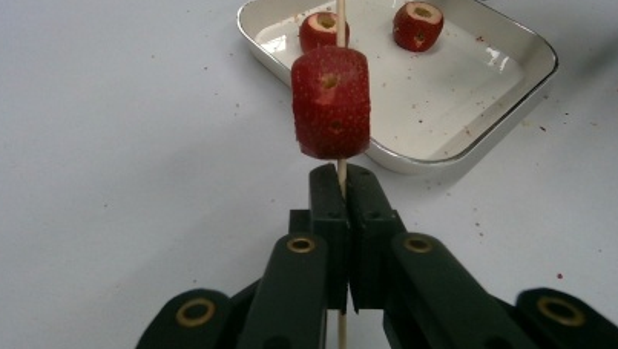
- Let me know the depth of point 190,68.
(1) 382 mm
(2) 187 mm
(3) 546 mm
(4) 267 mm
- (2) 187 mm
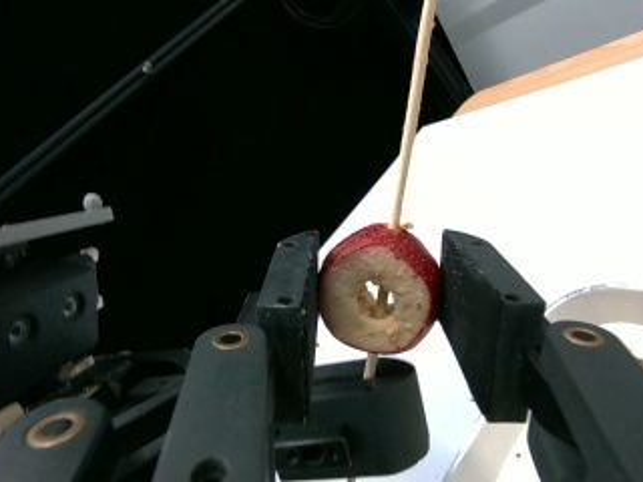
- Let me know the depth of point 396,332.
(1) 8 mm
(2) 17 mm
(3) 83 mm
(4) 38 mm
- (3) 83 mm
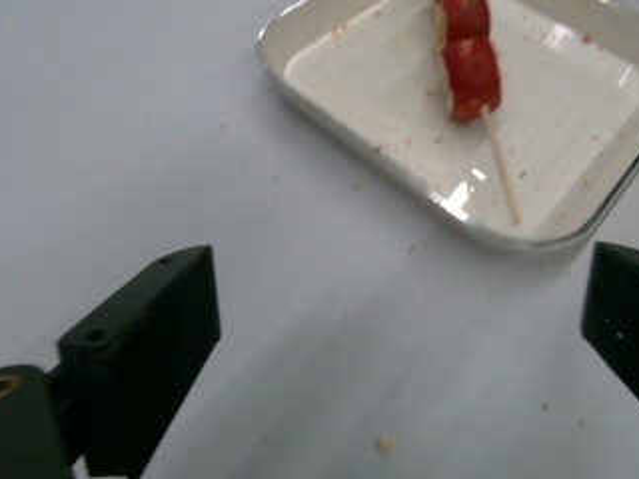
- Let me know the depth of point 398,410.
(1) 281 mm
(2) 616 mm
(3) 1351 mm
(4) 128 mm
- (4) 128 mm
